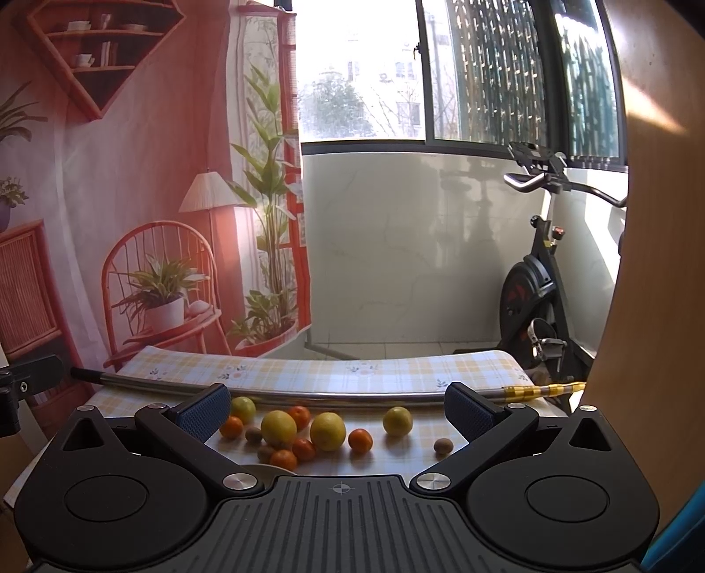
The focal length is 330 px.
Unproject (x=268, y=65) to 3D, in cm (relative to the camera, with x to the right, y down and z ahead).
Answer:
(-27.3, -95.3, 100.9)

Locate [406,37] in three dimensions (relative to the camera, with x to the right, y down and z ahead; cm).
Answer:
(34.5, -138.4, 122.4)

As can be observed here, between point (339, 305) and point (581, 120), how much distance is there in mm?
1653

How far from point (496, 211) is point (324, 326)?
1.06 metres

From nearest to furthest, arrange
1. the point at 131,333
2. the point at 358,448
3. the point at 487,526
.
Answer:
the point at 487,526 → the point at 358,448 → the point at 131,333

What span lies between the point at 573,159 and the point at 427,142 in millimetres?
796

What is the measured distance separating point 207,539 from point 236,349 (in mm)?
1224

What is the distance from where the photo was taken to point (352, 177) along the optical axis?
56.85 inches

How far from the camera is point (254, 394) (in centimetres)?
56.8

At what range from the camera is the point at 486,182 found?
1.40 metres

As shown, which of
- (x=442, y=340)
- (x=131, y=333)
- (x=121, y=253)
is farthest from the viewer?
(x=442, y=340)

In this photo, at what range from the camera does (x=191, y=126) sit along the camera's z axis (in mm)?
839

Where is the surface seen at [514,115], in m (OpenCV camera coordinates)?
(0.965, -1.064, 1.382)

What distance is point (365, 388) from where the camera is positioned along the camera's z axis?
61.6 centimetres

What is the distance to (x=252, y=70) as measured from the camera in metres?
0.96

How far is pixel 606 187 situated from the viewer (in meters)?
0.88

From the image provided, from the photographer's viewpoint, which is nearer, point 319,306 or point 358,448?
point 358,448

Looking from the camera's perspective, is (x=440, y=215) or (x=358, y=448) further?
(x=440, y=215)

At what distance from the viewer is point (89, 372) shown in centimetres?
60.9

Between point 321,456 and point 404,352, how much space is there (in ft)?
4.15

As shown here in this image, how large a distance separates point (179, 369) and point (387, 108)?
1480mm

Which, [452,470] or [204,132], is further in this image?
[204,132]

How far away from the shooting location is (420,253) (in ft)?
5.11
